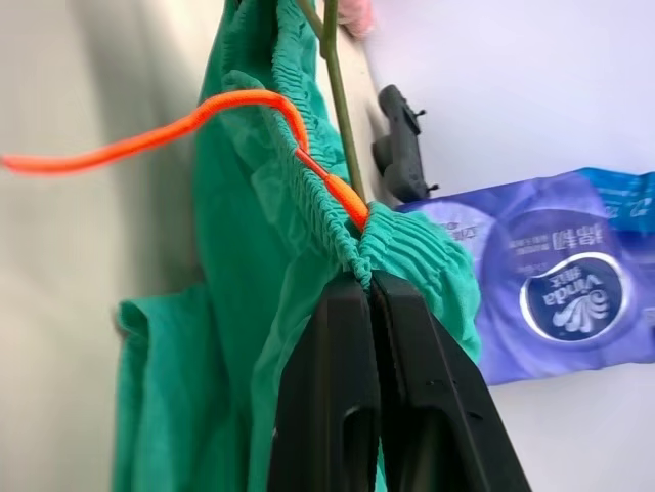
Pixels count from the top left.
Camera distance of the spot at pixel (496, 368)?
47 centimeters

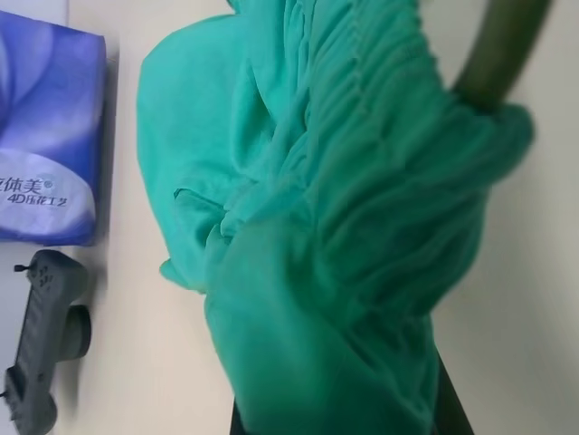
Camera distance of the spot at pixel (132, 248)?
36 centimeters

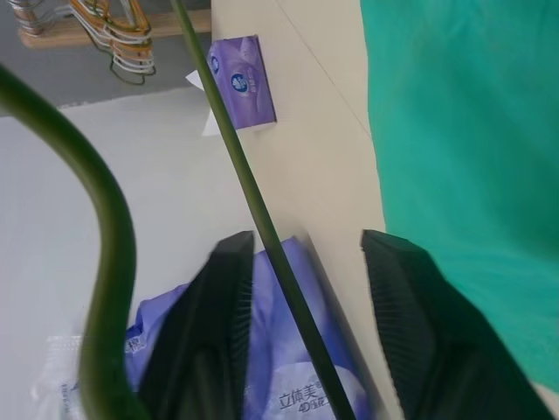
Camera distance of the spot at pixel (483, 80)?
15 centimeters

